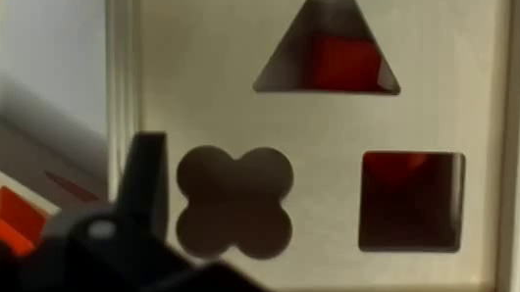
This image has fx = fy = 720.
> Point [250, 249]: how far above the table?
13.5 centimetres.
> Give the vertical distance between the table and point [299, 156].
13.6 centimetres.
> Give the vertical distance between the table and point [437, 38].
13.6 centimetres.
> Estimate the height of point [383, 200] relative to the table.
11.4 centimetres.
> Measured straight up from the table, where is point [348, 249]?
13.7 centimetres.
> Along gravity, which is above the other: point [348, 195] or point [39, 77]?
Point [348, 195].
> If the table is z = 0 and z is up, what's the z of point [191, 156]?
13.0 centimetres.
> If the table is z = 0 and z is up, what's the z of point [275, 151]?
13.1 centimetres.
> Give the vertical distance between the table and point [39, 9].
0.0 centimetres.
